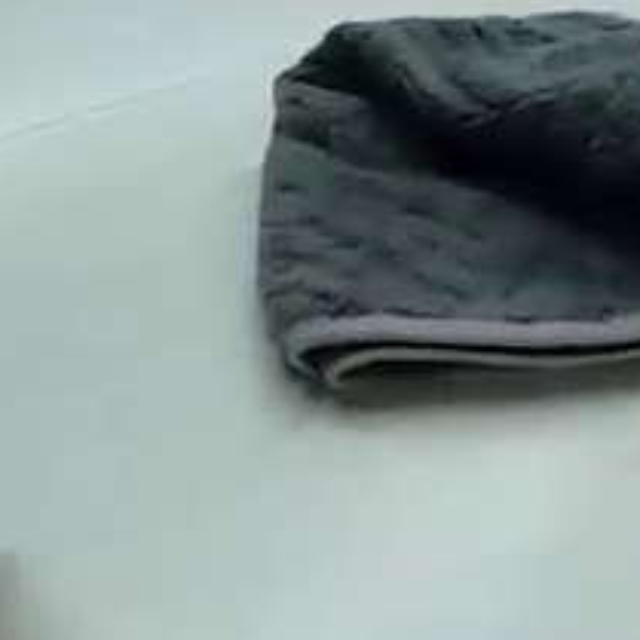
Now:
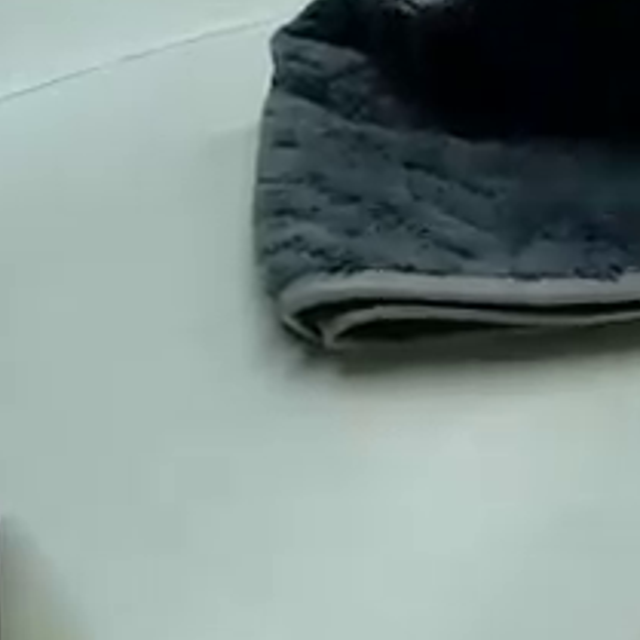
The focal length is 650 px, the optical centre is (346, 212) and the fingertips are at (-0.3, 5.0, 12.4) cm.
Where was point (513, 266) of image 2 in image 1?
[507, 309]
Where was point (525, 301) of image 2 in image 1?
[519, 343]
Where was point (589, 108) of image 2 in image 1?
[582, 154]
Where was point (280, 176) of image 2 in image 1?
[283, 219]
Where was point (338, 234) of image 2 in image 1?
[340, 277]
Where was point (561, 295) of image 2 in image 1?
[555, 337]
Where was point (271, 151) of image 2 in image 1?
[274, 195]
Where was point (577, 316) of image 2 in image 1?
[570, 357]
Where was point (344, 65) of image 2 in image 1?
[345, 111]
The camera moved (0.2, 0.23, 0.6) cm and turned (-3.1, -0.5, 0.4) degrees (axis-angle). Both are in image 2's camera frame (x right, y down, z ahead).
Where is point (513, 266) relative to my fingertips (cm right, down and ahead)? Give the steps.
Same point in image 1: (507, 309)
Lens distortion: small
With the camera's turn undone = (507, 309) rotated by (3.1, 0.5, -0.4) degrees = (513, 272)
Disparity in y = 272 - 266 = 6 px, too small to triangulate
Depth by eye ≈ 16.6 cm
Right of the camera = (x - centre x) × depth / focal length = (513 - 346) × 16.6 / 650 = 4.3 cm
Down from the camera = (y - centre y) × depth / focal length = (266 - 212) × 16.6 / 650 = 1.4 cm
Offset = (right, down, depth) - fingertips = (4.3, 1.4, 16.6) - (-0.3, 5.0, 12.4) = (4.6, -3.6, 4.2) cm
If I closed now, would that point be between the fingertips? no
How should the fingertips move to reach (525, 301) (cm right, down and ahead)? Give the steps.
Same point in image 1: (519, 343)
Lens distortion: small
With the camera's turn undone = (519, 343) rotated by (3.1, 0.5, -0.4) degrees = (524, 306)
Disparity in y = 306 - 301 = 5 px, too small to triangulate
Depth by eye ≈ 16.0 cm
Right of the camera ≈ 4.6 cm
Down from the camera ≈ 2.3 cm
Offset = (right, down, depth) - fingertips = (4.6, 2.3, 16.0) - (-0.3, 5.0, 12.4) = (4.9, -2.7, 3.6) cm
If I closed now, would that point be between the fingertips? no
